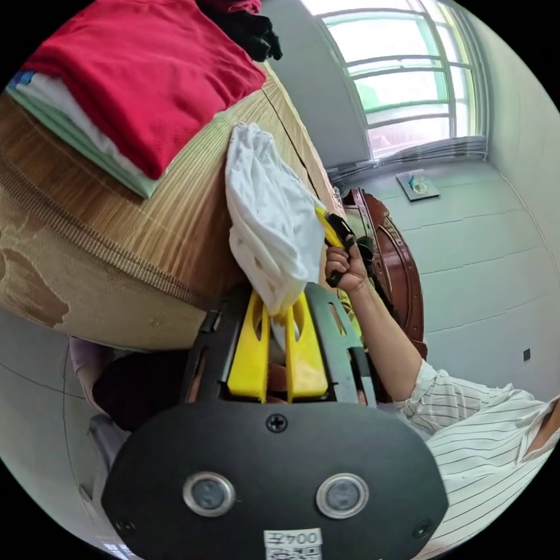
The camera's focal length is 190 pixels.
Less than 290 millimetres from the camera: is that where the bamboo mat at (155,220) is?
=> Yes.
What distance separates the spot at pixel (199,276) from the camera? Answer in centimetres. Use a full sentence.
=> From the viewpoint of this photo, the spot at pixel (199,276) is 20.1 centimetres away.
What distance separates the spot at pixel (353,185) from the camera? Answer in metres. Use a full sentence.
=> Looking through the camera, the spot at pixel (353,185) is about 2.965 metres away.
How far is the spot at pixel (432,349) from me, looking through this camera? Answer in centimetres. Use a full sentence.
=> Measured from the camera, the spot at pixel (432,349) is 158.6 centimetres away.
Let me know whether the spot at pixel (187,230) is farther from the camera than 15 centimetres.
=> Yes.
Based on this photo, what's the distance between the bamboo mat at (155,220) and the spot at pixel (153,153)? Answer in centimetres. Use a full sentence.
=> The real-world distance between the bamboo mat at (155,220) and the spot at pixel (153,153) is approximately 7.0 centimetres.
